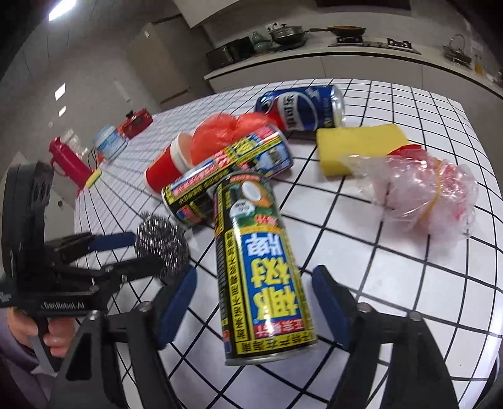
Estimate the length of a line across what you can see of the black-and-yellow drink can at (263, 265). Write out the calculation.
Real span ≈ 4.3 cm
Endpoints: (217, 271), (295, 261)
Apparent span = √((295 − 217)² + (271 − 261)²) = 79 px
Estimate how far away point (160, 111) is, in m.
2.31
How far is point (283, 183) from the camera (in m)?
0.19
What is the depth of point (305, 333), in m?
0.08
